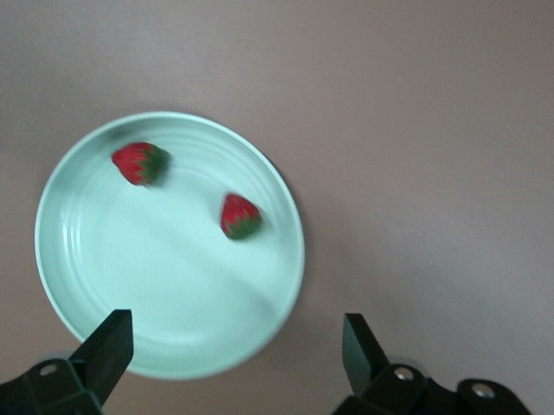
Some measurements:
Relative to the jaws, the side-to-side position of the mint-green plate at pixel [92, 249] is 125 mm to the left.
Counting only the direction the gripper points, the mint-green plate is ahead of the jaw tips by 122 mm.
